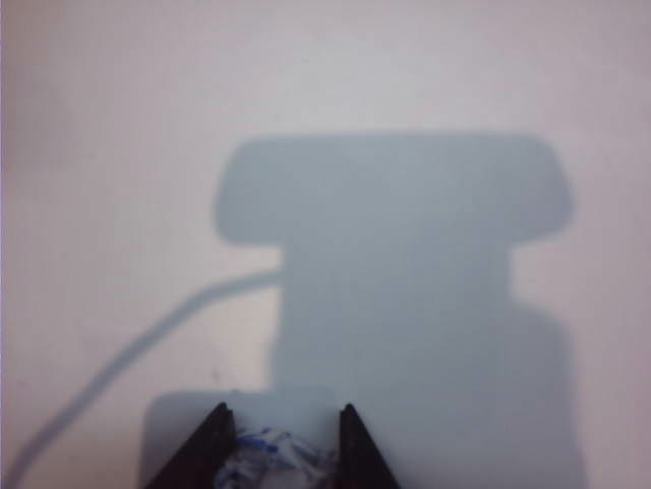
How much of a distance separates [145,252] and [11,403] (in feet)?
0.165

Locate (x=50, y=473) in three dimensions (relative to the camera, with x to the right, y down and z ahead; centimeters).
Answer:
(-6.9, 5.6, 11.3)

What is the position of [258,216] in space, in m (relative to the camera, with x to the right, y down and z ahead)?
(-0.018, -0.007, 0.113)

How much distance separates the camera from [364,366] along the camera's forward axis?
0.360 feet

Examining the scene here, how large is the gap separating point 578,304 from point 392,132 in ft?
0.194

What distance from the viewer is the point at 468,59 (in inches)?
4.43

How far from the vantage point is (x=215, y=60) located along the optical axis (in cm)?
11.6

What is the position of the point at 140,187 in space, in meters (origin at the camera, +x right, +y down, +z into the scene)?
(-0.047, -0.014, 0.116)

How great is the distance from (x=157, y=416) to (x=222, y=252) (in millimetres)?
42

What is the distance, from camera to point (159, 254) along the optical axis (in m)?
0.114

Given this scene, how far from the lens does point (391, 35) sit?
0.114 meters

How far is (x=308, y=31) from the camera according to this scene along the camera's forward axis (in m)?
0.115

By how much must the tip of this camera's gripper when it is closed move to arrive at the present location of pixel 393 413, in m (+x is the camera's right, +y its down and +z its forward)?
(0.023, 0.003, 0.013)

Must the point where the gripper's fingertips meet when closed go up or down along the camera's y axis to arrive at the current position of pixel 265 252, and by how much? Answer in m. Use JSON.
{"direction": "up", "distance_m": 0.035}

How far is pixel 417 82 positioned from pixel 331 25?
0.084ft

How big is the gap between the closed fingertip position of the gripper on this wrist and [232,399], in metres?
0.021

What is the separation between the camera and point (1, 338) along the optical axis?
0.116 m

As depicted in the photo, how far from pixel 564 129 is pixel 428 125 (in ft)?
0.104

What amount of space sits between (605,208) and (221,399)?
0.101 m

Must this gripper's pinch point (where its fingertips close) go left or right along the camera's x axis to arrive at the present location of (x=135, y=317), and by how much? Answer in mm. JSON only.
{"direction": "left", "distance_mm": 39}

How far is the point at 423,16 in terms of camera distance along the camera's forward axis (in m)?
0.114

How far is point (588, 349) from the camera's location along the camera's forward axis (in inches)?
4.21
